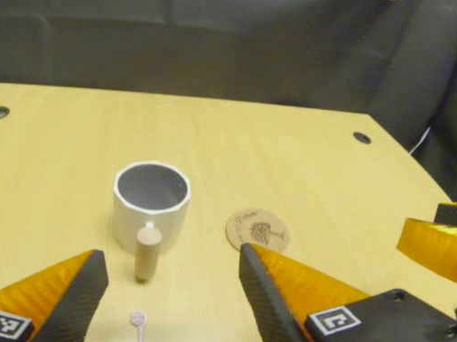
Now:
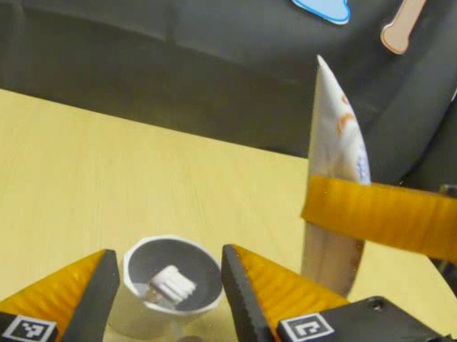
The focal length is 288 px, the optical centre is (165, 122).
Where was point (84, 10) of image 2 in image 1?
[95, 11]
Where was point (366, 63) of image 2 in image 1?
[357, 13]
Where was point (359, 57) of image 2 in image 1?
[348, 8]
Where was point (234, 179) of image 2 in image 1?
[243, 130]
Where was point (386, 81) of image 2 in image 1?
[386, 27]
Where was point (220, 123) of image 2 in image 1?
[231, 85]
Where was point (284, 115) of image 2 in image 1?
[288, 71]
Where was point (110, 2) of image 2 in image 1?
[114, 1]
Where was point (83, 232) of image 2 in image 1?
[110, 174]
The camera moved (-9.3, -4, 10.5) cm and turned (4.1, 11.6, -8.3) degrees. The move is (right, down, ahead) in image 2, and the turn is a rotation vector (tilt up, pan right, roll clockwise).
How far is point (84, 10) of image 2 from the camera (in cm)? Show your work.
Same point in image 1: (95, 11)
Lens distortion: too large to triangulate
Depth ≈ 48.5 cm
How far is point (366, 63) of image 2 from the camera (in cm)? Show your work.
Same point in image 1: (357, 13)
Lens distortion: too large to triangulate
Depth ≈ 60.6 cm
